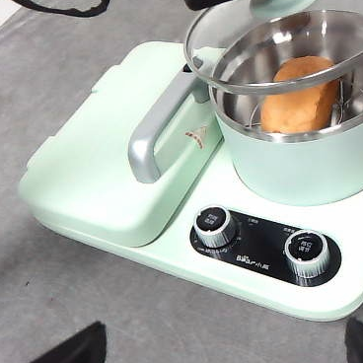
Current distance from fingertips to the potato @ (301, 95)? A rough figure will do. Don't use digits.
Answer:
eleven inches
